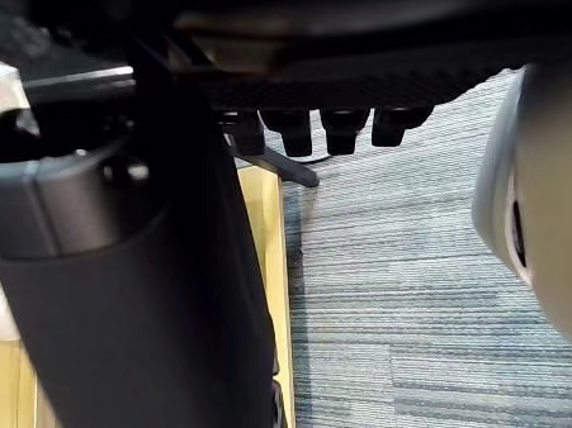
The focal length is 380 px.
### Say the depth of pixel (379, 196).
614 millimeters

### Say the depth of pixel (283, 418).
88 millimeters

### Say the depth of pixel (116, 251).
47 millimeters

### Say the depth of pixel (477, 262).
538 millimeters

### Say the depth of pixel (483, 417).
513 millimeters

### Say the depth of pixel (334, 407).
614 millimeters

